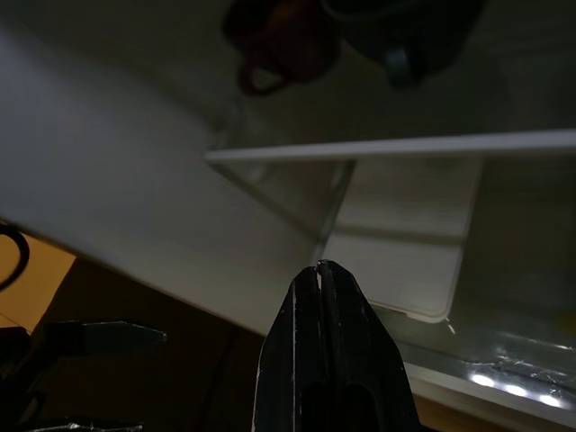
From the viewpoint of this photo, point [31, 80] is nine inches away.
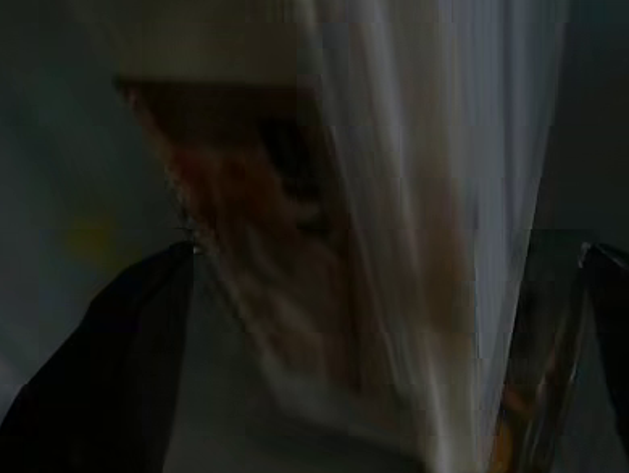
From the viewpoint of this photo, point [426, 251] is four inches away.
